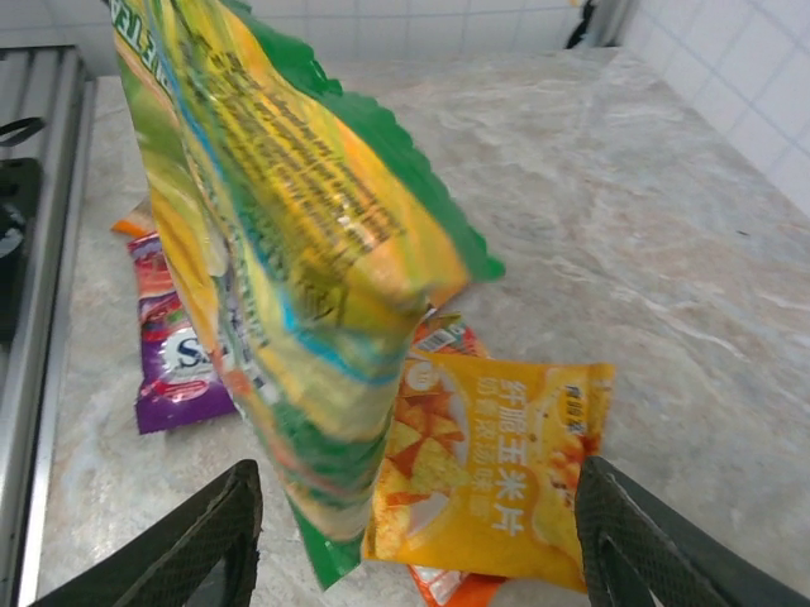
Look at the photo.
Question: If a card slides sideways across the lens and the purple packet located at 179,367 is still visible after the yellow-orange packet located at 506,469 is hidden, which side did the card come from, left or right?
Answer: right

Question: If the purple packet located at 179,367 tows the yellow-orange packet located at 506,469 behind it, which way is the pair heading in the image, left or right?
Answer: left

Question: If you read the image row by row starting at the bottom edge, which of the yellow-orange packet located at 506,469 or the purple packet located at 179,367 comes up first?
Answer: the yellow-orange packet

